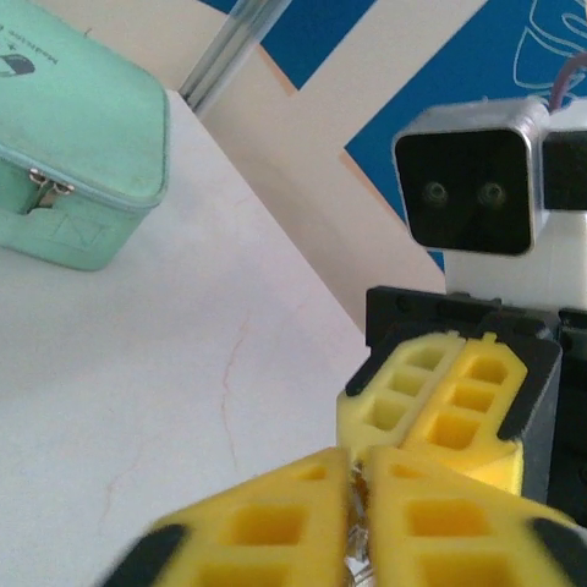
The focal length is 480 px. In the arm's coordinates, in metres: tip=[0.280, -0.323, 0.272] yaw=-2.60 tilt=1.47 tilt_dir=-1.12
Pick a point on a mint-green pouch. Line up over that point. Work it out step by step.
Mint-green pouch: at (64, 122)
Where the gripper would land: below the image
Gap right in the image ~ -0.153 m
Gap up in the image ~ 0.307 m
Image right, in the arm's axes = (cos(yaw), sin(yaw)) = (cos(-2.60), sin(-2.60)) = (-0.857, -0.516)
Image up, in the arm's axes = (-sin(yaw), cos(yaw)) = (0.516, -0.857)
Move = gap right * image right + gap up * image up = -0.153 * (-0.857, -0.516) + 0.307 * (0.516, -0.857) = (0.290, -0.184) m
Goal = tip + move = (0.280, -0.323) + (0.290, -0.184) = (0.570, -0.507) m
Distance to move = sqrt(0.290**2 + (-0.184)**2) = 0.343 m
Lined up to begin with (within 0.02 m)? 0.343 >= 0.02, so no
